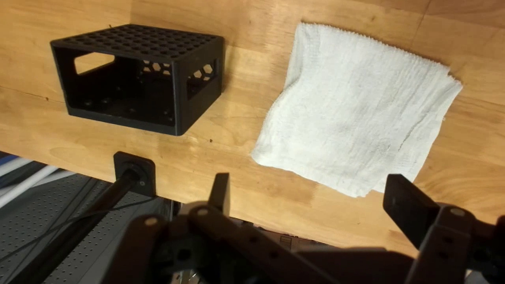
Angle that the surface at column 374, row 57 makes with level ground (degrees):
4°
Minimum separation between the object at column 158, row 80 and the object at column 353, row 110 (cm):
7 centimeters
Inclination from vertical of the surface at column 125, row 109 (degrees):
5°
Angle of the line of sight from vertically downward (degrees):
32°
